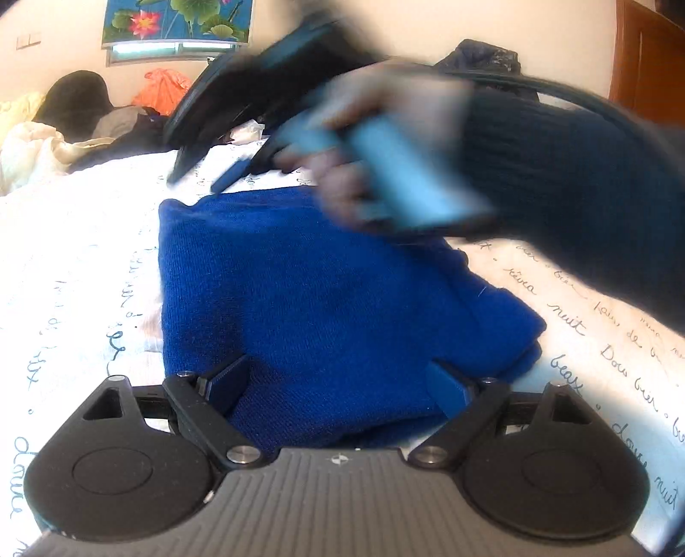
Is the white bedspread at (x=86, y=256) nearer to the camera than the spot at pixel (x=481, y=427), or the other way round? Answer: the spot at pixel (x=481, y=427)
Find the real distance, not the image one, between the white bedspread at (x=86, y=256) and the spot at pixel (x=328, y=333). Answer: 23 centimetres
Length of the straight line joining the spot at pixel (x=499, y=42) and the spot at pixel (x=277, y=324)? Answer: 228 centimetres
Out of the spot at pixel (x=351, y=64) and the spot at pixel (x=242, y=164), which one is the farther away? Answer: the spot at pixel (x=242, y=164)
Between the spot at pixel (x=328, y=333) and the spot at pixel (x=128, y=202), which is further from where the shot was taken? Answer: the spot at pixel (x=128, y=202)
